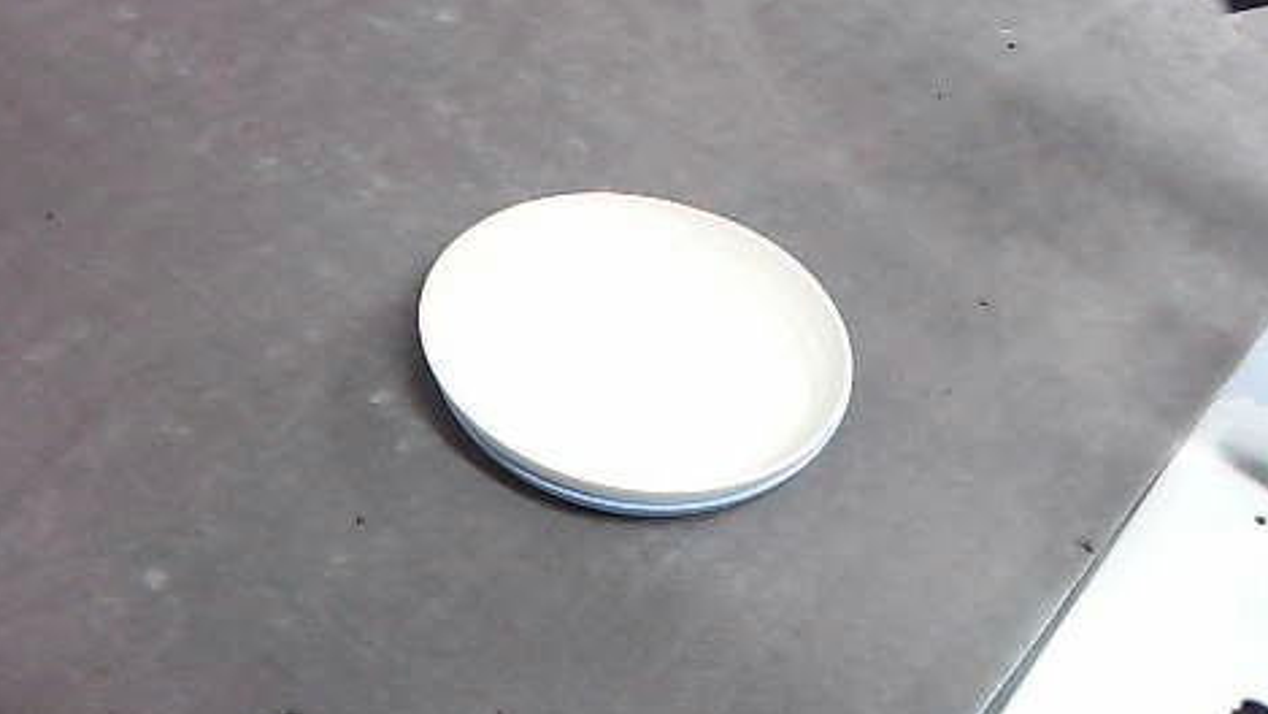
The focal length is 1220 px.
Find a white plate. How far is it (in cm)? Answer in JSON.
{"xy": [634, 350], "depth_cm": 60.1}
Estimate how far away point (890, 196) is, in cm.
72.4
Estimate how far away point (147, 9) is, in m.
0.71
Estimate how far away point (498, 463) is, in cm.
55.6
